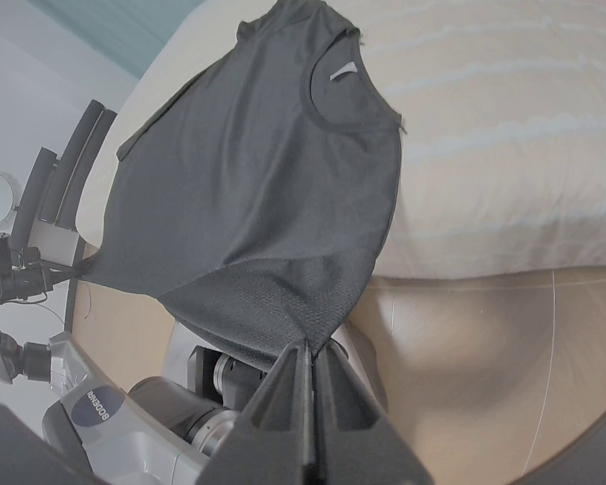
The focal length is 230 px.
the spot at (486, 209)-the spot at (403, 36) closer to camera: The spot at (486, 209).
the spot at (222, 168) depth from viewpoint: 25 centimeters.
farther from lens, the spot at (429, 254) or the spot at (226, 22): The spot at (226, 22).
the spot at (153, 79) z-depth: 61 centimeters.
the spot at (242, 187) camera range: 22 centimeters.
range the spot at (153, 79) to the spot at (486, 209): 100 centimeters.
